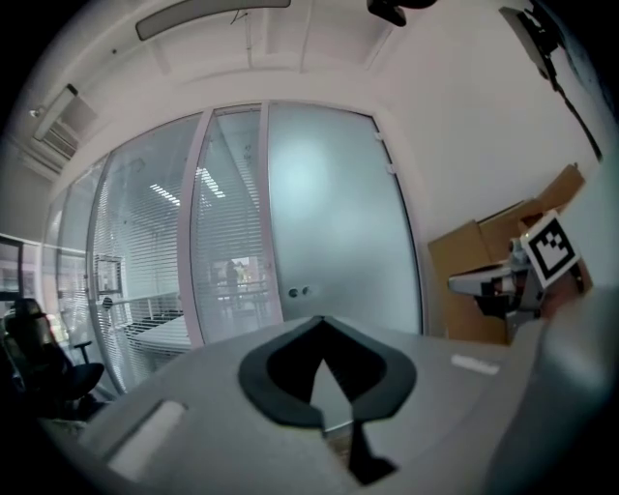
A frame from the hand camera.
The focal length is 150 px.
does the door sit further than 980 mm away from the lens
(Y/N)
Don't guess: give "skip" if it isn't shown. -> N
